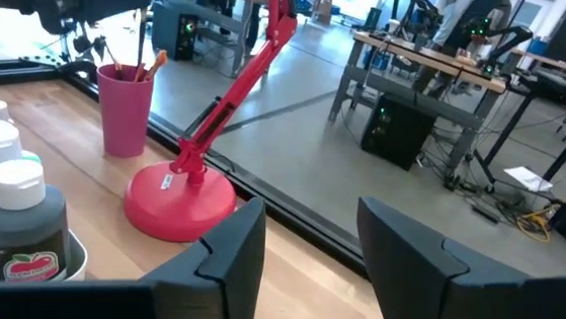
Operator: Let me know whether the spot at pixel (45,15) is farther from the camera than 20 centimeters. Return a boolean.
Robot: True
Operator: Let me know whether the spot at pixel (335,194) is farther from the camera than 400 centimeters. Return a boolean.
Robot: False
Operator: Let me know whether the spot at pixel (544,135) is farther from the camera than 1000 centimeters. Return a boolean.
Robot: False
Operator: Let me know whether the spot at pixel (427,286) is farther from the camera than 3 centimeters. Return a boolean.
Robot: True
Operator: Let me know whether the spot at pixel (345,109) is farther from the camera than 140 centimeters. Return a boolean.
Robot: True
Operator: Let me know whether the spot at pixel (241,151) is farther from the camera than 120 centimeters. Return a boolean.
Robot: True
